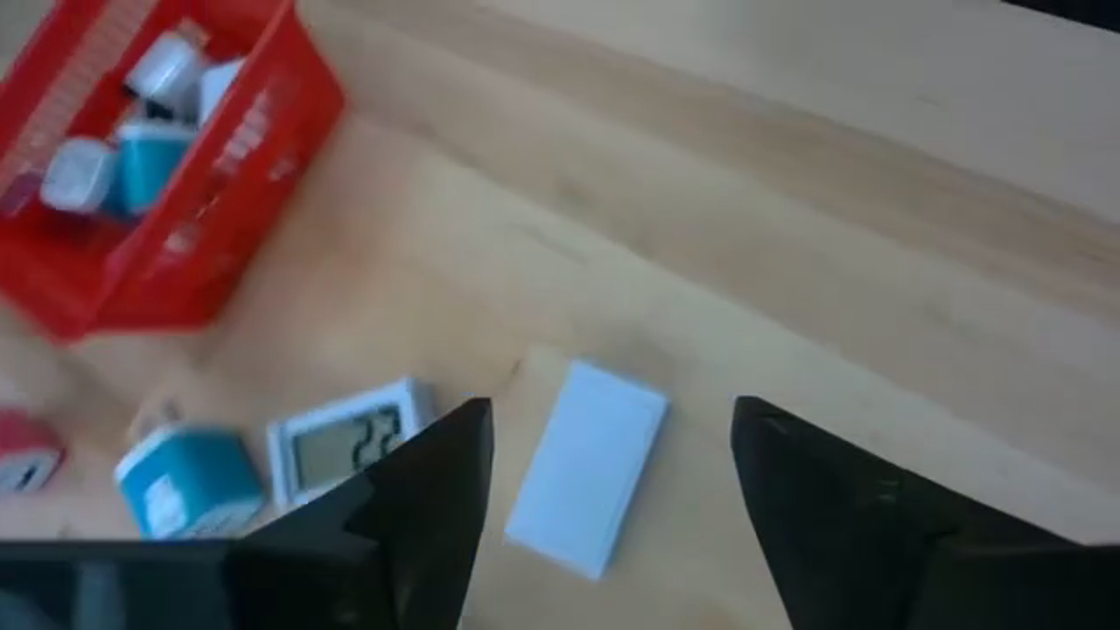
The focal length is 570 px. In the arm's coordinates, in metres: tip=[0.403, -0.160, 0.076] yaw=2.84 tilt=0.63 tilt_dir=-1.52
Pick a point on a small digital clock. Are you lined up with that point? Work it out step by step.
Small digital clock: pixel (352, 441)
Spot straight below the gripper: (656, 434)
Offset right in the image ≈ -0.110 m
Offset up in the image ≈ -0.002 m
Image right, in the arm's axes = (cos(yaw), sin(yaw)) = (cos(2.84), sin(2.84)) = (-0.955, 0.297)
Image up, in the arm's axes = (-sin(yaw), cos(yaw)) = (-0.297, -0.955)
Move = offset right × image right + offset up × image up = -0.110 × (-0.955, 0.297) + (-0.002) × (-0.297, -0.955) = (0.106, -0.031) m
New position = tip + move = (0.403, -0.160) + (0.106, -0.031) = (0.509, -0.191) m
Distance to move = √(0.106² + (-0.031)²) = 0.110 m
Lined up (within 0.02 m)? 0.110 ≥ 0.02, so no
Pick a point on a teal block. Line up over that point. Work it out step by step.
Teal block: pixel (186, 483)
Spot straight below the gripper: (656, 434)
Offset right in the image ≈ -0.164 m
Offset up in the image ≈ -0.016 m
Image right, in the arm's axes = (cos(yaw), sin(yaw)) = (cos(2.84), sin(2.84)) = (-0.955, 0.297)
Image up, in the arm's axes = (-sin(yaw), cos(yaw)) = (-0.297, -0.955)
Move = offset right × image right + offset up × image up = -0.164 × (-0.955, 0.297) + (-0.016) × (-0.297, -0.955) = (0.161, -0.033) m
New position = tip + move = (0.403, -0.160) + (0.161, -0.033) = (0.564, -0.193) m
Distance to move = √(0.161² + (-0.033)²) = 0.164 m
Lined up before moving (within 0.02 m)? 0.164 ≥ 0.02, so no
